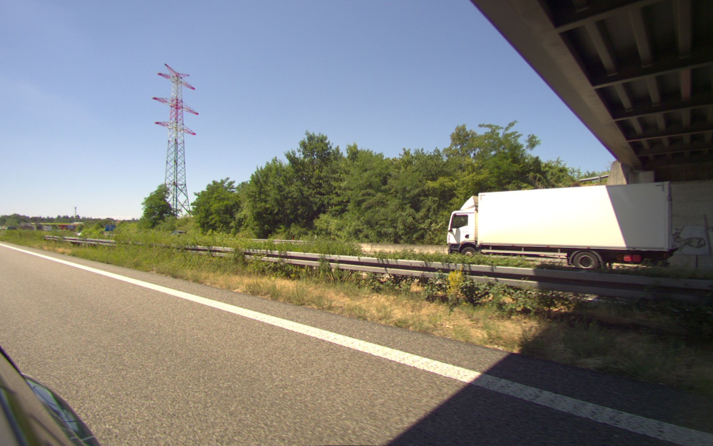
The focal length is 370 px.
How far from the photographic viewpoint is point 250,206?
189 feet

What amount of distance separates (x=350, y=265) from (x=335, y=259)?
0.50m

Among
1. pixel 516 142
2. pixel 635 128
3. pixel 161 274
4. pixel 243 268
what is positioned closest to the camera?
pixel 243 268

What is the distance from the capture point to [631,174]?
23104 mm

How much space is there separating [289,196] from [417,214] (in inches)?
838

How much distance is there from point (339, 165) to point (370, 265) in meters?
36.6

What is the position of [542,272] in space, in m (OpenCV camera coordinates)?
(2.91, 0.75, 5.63)

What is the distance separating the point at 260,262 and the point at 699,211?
15182mm

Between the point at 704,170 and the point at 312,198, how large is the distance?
35.1 meters

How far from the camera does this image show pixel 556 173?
33.4 m

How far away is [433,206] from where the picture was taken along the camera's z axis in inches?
1299

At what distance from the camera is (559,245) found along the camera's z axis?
16.1 m

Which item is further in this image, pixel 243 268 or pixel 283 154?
pixel 283 154

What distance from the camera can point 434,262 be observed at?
6.81 meters

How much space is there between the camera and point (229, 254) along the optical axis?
11334 millimetres

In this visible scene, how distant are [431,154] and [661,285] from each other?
33537 millimetres

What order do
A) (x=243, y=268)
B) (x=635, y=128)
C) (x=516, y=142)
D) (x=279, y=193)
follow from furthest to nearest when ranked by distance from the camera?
(x=279, y=193), (x=516, y=142), (x=635, y=128), (x=243, y=268)

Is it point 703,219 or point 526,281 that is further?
point 703,219

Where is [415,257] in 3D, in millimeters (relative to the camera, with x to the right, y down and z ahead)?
(1272, 692, 7306)

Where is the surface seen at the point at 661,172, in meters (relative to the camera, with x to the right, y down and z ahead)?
(18.53, -2.88, 22.10)

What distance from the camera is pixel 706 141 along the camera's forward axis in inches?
684

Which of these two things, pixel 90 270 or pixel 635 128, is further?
pixel 635 128

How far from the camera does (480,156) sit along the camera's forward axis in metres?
33.9
